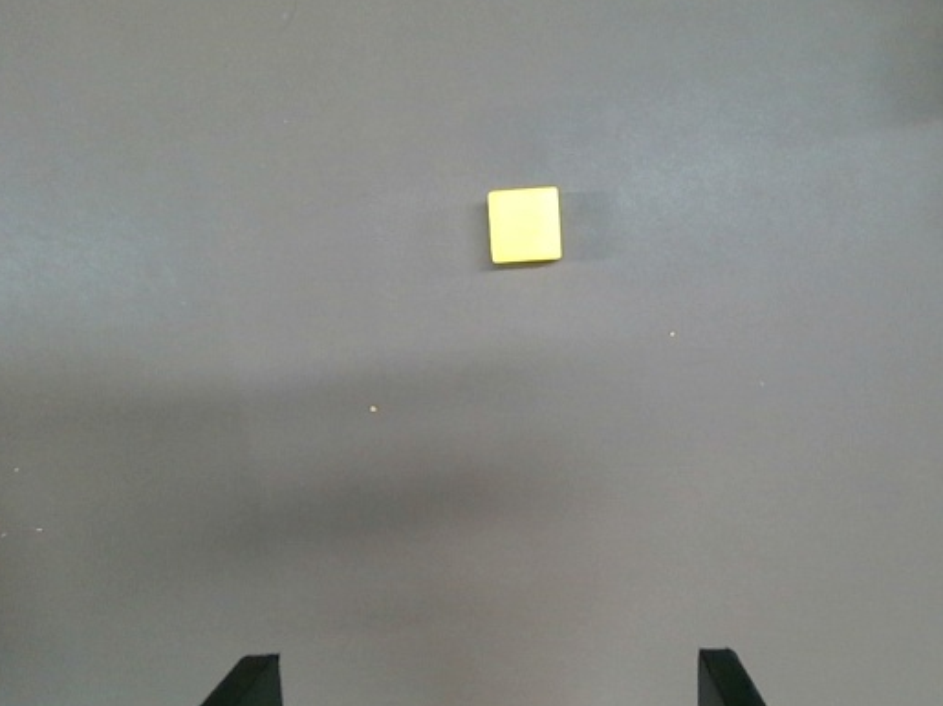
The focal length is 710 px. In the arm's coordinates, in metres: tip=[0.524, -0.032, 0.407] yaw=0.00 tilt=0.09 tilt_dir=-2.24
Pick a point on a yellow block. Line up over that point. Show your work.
Yellow block: pixel (522, 213)
Going straight down, the gripper lands at: (546, 386)
Gap right in the image: about -0.014 m
Gap up in the image: about 0.131 m
Image right, in the arm's axes = (cos(yaw), sin(yaw)) = (cos(0.00), sin(0.00)) = (1.000, 0.000)
Image up, in the arm's axes = (-sin(yaw), cos(yaw)) = (0.000, 1.000)
Move = gap right * image right + gap up * image up = -0.014 * (1.000, 0.000) + 0.131 * (0.000, 1.000) = (-0.014, 0.131) m
Target = tip + move = (0.524, -0.032) + (-0.014, 0.131) = (0.510, 0.099) m
Distance to move = sqrt((-0.014)^2 + 0.131^2) = 0.132 m
Lined up before moving (within 0.02 m)? 0.132 >= 0.02, so no
